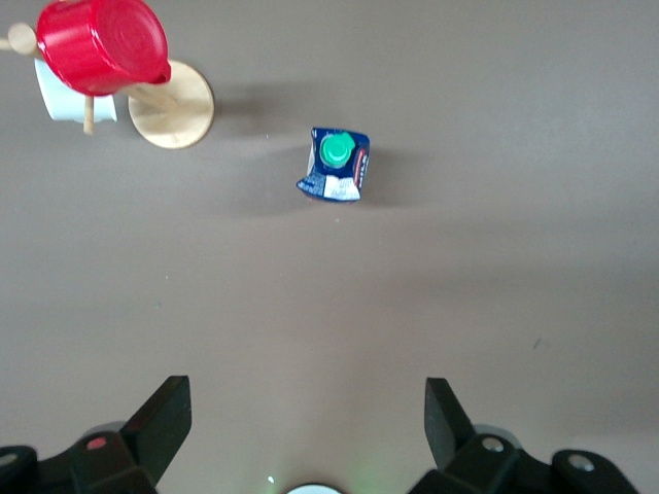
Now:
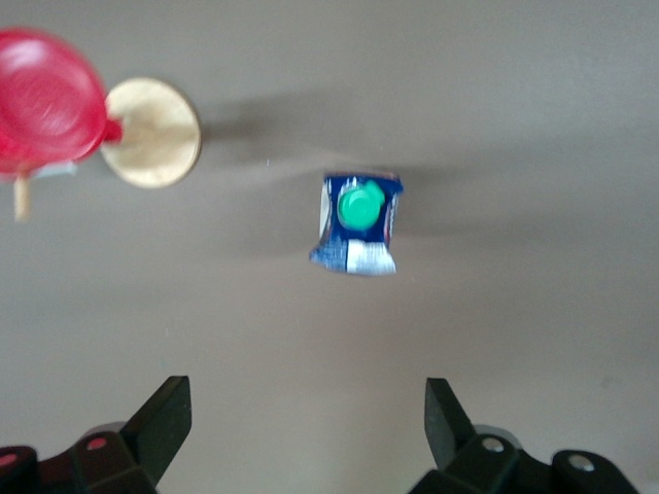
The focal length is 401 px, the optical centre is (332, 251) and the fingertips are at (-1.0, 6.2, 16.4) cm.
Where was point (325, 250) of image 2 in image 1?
[309, 181]
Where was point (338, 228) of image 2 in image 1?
[319, 165]
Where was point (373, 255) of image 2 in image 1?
[344, 187]
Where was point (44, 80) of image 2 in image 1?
[130, 22]
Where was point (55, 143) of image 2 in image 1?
[130, 65]
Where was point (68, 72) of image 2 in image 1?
[146, 19]
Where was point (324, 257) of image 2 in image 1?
[308, 186]
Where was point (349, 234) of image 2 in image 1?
[328, 170]
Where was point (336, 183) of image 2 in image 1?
[320, 132]
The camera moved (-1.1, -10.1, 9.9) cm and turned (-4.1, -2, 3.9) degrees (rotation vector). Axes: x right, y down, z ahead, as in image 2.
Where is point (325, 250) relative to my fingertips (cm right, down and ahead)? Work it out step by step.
Match in image 1: (309, 181)
Lens distortion: small
With the camera's turn undone = (309, 181) rotated by (4.1, 2, -3.9) degrees = (317, 152)
Shift in y = 152 - 250 = -98 px
Pixels from centre = 152 - 251 = -99 px
Depth = (focal length * move down - pixels from centre * move ahead) / shift = (401 * (-10.1) - (-99) * 9.9) / (-98) = (-4050.1 - (-980.1)) / (-98) = -3070 / (-98) = 31.3 cm
Right of the camera = (x - centre x) * depth / focal length = (325 - 332) * 31.3 / 401 = -0.5 cm
Down from the camera = (y - centre y) * depth / focal length = (250 - 251) * 31.3 / 401 = -0.1 cm
From the fingertips = (right, down, depth) - fingertips = (-0.5, -0.1, 31.3) - (-1.0, 6.2, 16.4) = (0.5, -6.3, 14.9) cm
Between the fingers? no
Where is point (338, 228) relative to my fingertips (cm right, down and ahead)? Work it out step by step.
Match in image 1: (319, 165)
Lens distortion: small
With the camera's turn undone = (319, 165) rotated by (4.1, 2, -3.9) degrees = (326, 135)
Shift in y = 135 - 228 = -93 px
Pixels from centre = 135 - 251 = -116 px
Depth = (focal length * move down - pixels from centre * move ahead) / shift = (401 * (-10.1) - (-116) * 9.9) / (-93) = (-4050.1 - (-1148.4)) / (-93) = -2901.7 / (-93) = 31.2 cm
Right of the camera = (x - centre x) * depth / focal length = (338 - 332) * 31.2 / 401 = 0.5 cm
Down from the camera = (y - centre y) * depth / focal length = (228 - 251) * 31.2 / 401 = -1.8 cm
From the fingertips = (right, down, depth) - fingertips = (0.5, -1.8, 31.2) - (-1.0, 6.2, 16.4) = (1.5, -8.0, 14.8) cm
Between the fingers? no
